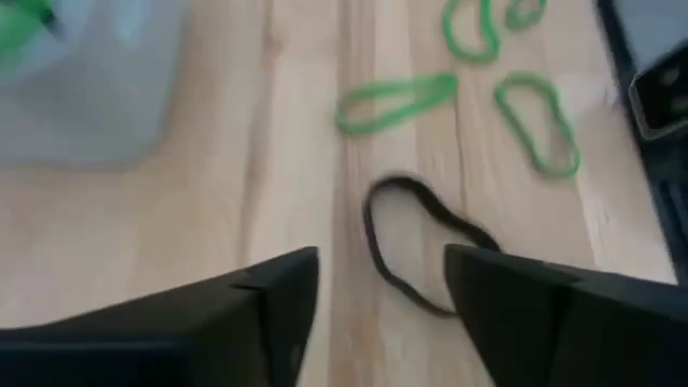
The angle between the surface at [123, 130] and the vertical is 3 degrees.
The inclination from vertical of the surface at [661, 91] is 6 degrees.
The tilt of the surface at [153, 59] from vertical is 5 degrees.
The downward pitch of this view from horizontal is 70 degrees.
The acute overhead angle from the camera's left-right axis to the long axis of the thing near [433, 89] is 25 degrees.
